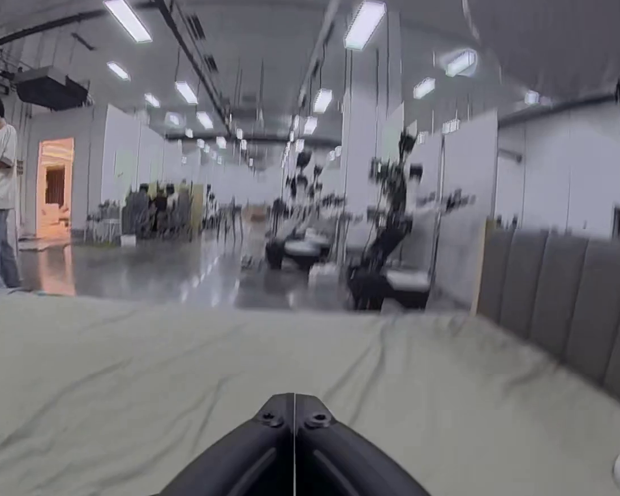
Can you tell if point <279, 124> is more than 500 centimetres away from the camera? Yes.
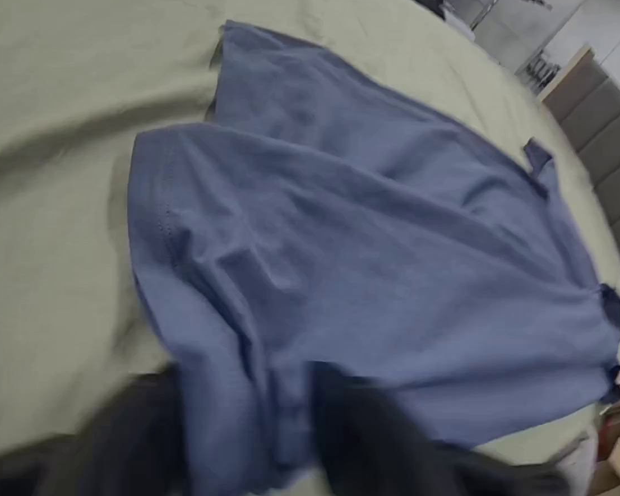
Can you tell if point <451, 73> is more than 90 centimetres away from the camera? No.
